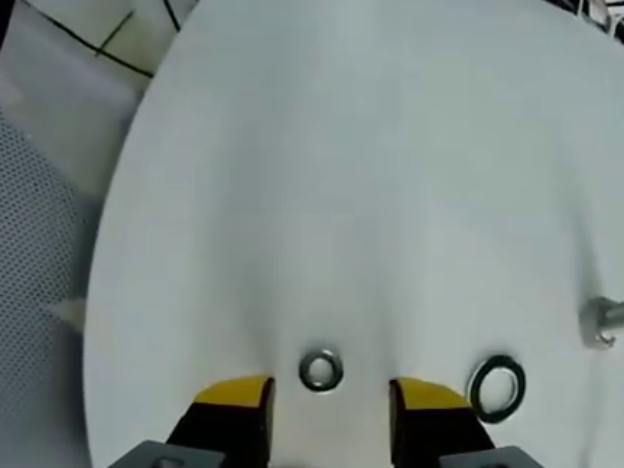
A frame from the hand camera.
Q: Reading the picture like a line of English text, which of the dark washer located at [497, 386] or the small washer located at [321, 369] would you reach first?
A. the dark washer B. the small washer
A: B.
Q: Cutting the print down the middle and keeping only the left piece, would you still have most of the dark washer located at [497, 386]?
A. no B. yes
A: A.
